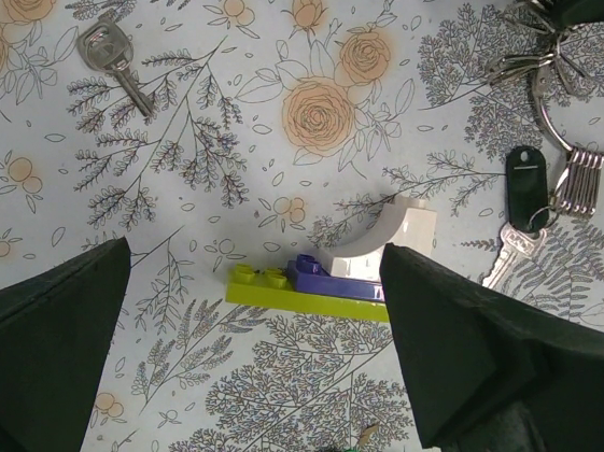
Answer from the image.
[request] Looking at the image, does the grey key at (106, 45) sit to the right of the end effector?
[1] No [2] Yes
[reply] [1] No
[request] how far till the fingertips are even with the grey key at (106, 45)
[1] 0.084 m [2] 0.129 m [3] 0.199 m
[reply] [2] 0.129 m
